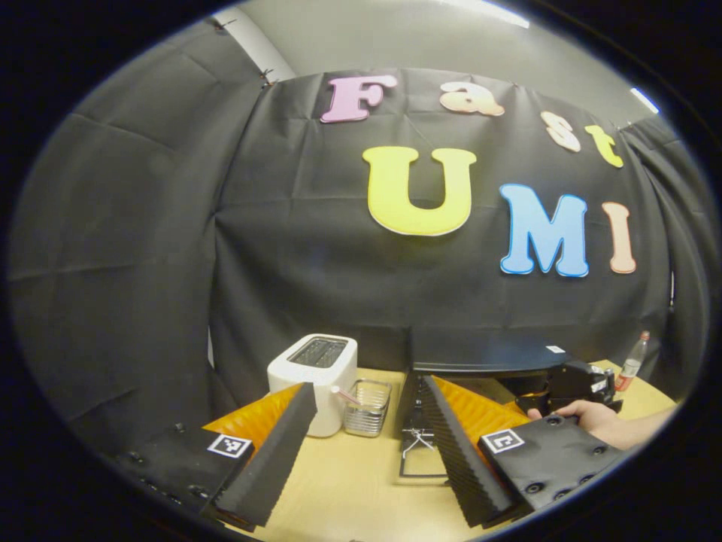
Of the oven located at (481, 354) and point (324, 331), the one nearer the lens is the oven located at (481, 354).
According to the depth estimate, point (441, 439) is 85 millimeters from the camera.
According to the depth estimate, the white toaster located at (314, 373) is 364 millimeters from the camera.
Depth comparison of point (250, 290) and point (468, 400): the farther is point (250, 290).
